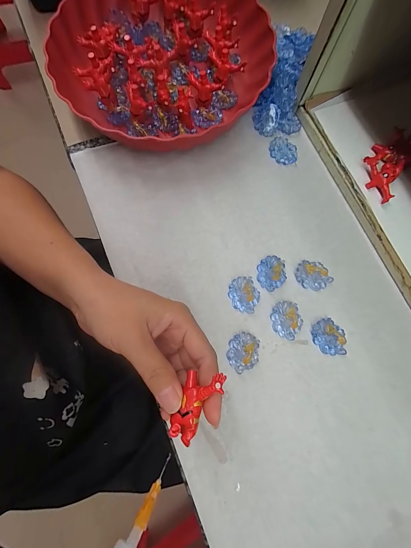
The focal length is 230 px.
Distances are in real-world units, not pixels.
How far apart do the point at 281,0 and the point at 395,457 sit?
58.2cm

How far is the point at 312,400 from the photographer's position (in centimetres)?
22.8

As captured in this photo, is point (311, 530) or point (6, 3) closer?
point (311, 530)

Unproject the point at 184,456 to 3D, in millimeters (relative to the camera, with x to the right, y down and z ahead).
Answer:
(-19, 167, 215)

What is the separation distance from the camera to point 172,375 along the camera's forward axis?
0.150 m

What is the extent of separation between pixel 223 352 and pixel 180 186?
0.628 feet

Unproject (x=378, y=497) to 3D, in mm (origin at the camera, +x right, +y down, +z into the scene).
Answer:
(155, 199, 210)

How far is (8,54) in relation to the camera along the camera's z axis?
41.89 inches

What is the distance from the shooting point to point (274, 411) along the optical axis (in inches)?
8.84

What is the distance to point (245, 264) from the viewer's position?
256 millimetres

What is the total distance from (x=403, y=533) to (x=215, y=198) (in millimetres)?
357

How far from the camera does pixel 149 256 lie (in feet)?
0.842

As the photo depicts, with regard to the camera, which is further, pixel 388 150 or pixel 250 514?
pixel 388 150

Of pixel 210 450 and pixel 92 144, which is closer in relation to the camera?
pixel 210 450

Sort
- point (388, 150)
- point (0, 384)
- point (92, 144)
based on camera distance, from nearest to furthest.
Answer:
point (0, 384)
point (388, 150)
point (92, 144)

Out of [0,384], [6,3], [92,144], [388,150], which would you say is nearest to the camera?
[0,384]

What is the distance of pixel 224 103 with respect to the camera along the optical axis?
286mm

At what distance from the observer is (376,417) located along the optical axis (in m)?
0.225

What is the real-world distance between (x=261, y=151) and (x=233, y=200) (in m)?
0.074

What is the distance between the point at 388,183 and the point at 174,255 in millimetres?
238

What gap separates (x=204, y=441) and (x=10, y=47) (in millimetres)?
1668

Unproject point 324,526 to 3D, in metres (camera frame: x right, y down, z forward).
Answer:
(0.105, 0.222, 0.206)

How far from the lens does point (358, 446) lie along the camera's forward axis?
0.719 feet
